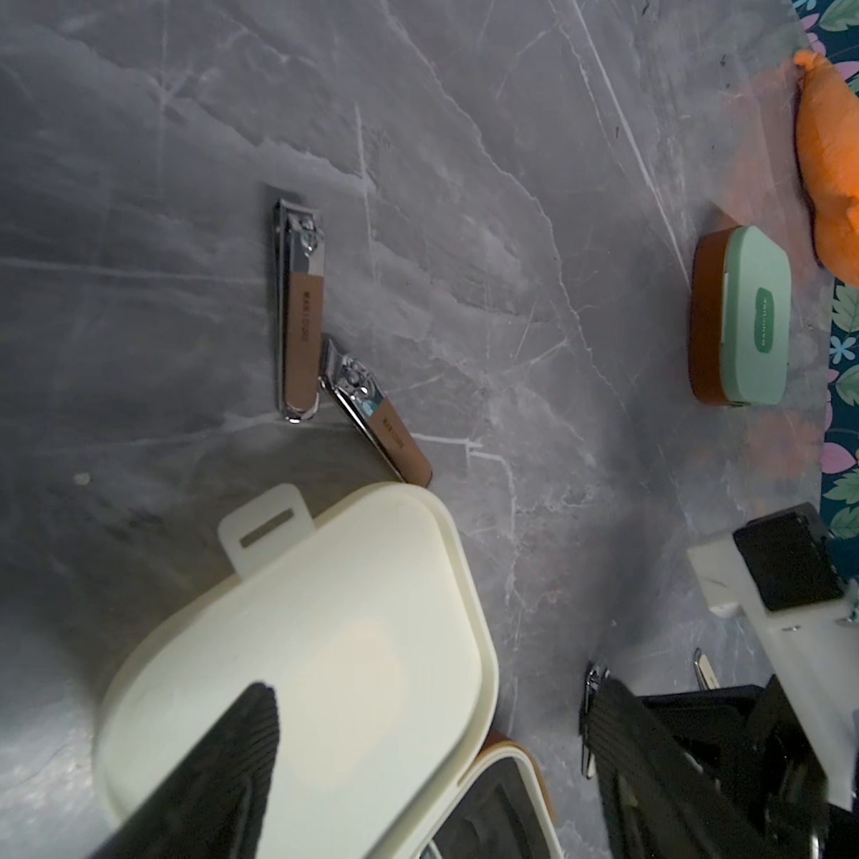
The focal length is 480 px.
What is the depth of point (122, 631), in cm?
11.7
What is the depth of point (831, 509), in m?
0.612
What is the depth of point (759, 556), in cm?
17.5
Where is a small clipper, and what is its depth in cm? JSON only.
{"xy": [350, 383], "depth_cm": 14.5}
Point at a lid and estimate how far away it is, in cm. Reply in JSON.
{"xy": [756, 260], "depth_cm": 31.9}
